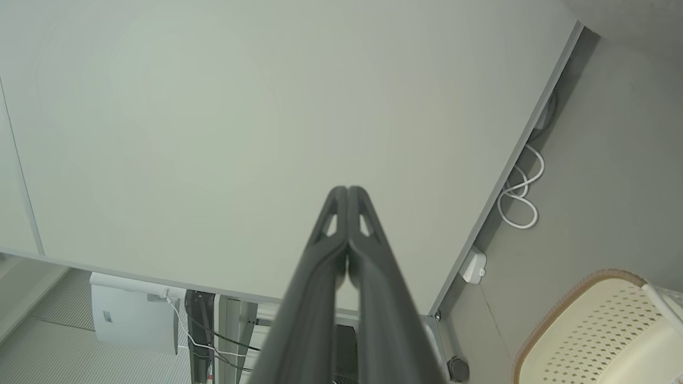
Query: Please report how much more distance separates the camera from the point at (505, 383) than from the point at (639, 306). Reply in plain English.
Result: It's 0.312 m deeper.
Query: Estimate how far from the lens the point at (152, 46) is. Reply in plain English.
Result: It's about 0.602 m away.
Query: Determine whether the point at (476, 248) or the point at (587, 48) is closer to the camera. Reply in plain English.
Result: The point at (587, 48) is closest.
